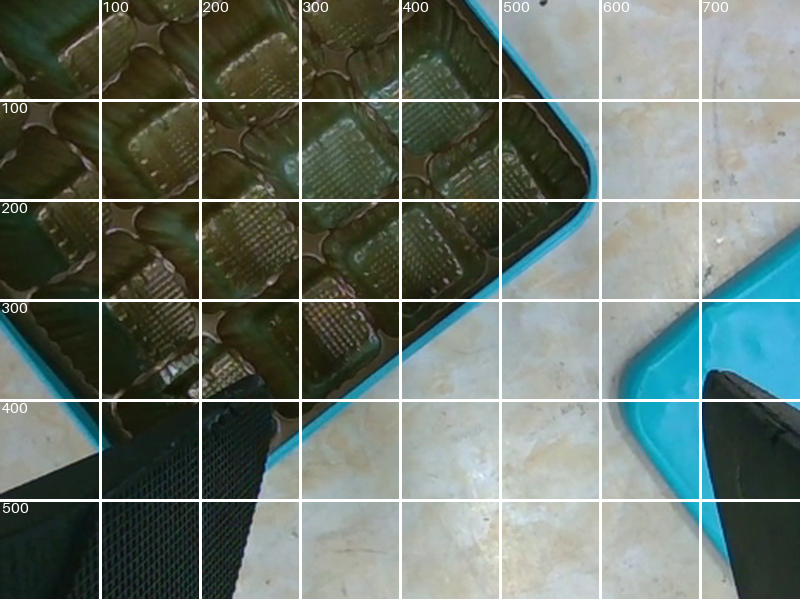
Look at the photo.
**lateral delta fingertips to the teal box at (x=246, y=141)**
Left by 9.0 centimeters

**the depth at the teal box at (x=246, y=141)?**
About 27.7 centimeters

